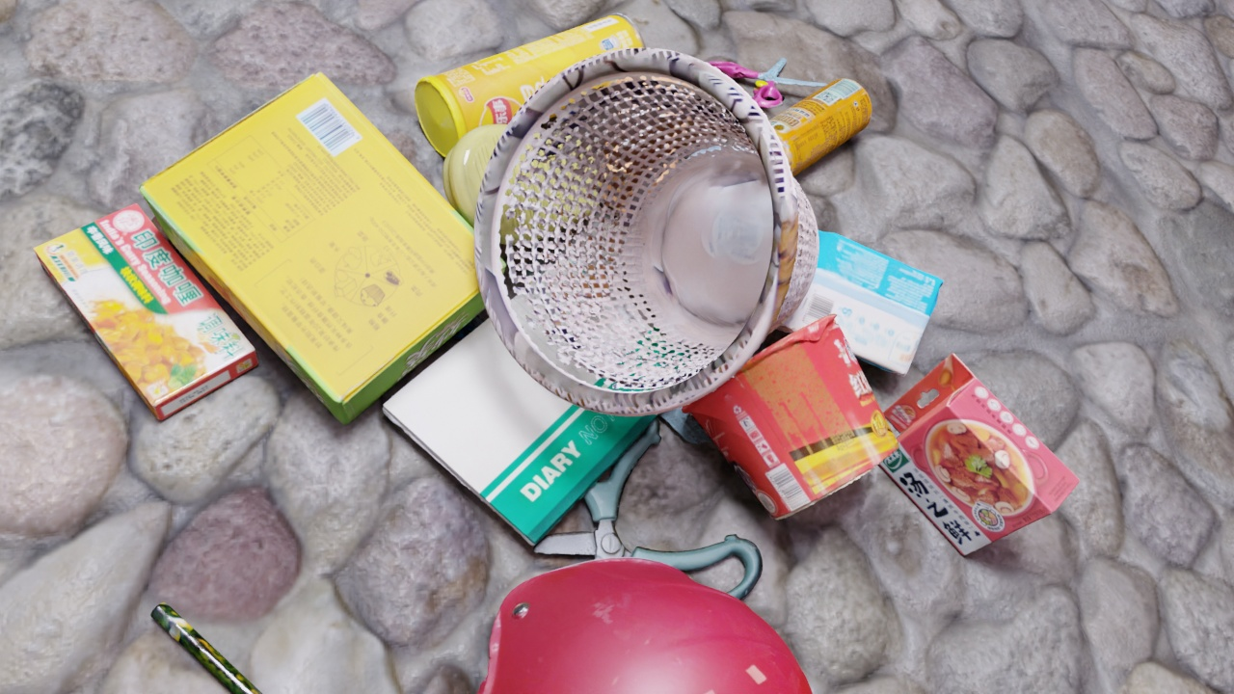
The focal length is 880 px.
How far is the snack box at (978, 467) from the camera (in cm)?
68.3
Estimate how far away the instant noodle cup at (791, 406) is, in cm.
66.0
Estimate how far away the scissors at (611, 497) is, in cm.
65.2
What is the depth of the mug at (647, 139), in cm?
78.8
